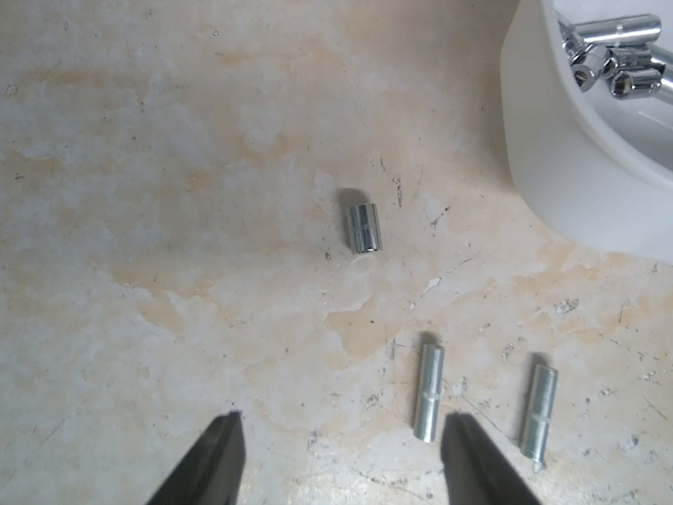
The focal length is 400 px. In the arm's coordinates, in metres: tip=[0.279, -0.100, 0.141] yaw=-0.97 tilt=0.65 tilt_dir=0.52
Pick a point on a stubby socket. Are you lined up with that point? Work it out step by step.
Stubby socket: pixel (364, 228)
Spot straight below the gripper: (338, 349)
Error right in the image ≈ 0.014 m
Error up in the image ≈ 0.062 m
Image right, in the arm's axes = (cos(yaw), sin(yaw)) = (cos(-0.97), sin(-0.97)) = (0.565, -0.825)
Image up, in the arm's axes = (-sin(yaw), cos(yaw)) = (0.825, 0.565)
Move = error right × image right + error up × image up = 0.014 × (0.565, -0.825) + 0.062 × (0.825, 0.565) = (0.059, 0.023) m
New position = tip + move = (0.279, -0.100) + (0.059, 0.023) = (0.338, -0.077) m
Distance to move = √(0.059² + 0.023²) = 0.063 m
Lined up (within 0.02 m)? 0.063 ≥ 0.02, so no
